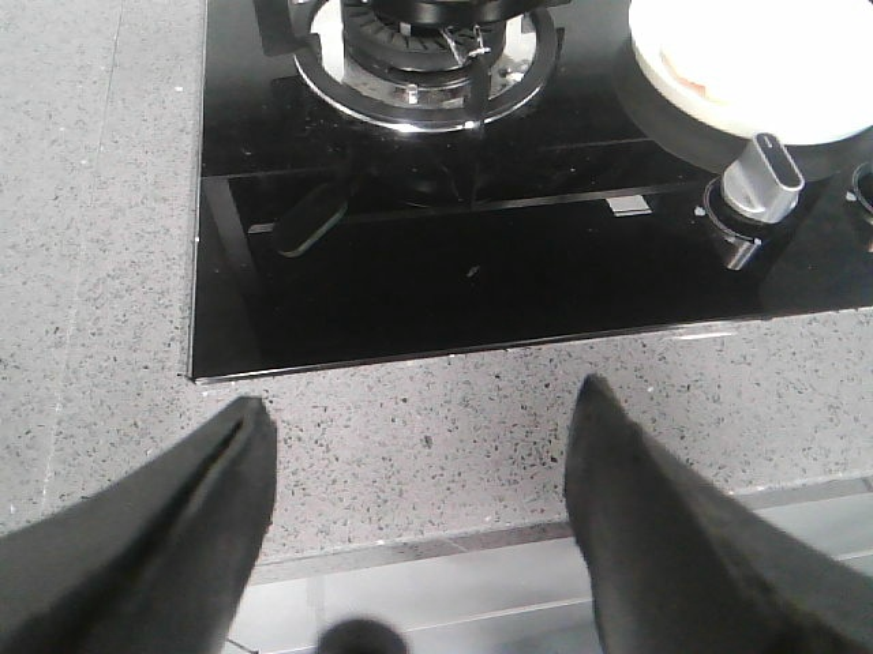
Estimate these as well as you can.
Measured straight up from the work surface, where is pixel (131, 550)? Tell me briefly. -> It's 0.227 m up.
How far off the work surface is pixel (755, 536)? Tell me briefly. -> Its height is 0.223 m.
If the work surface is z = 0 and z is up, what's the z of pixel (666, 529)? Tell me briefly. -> Its height is 0.213 m.
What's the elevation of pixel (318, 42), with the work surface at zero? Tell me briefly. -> Its height is 0.020 m.
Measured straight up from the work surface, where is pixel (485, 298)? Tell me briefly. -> Its height is 0.000 m.
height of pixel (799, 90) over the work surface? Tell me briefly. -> Its height is 0.016 m.
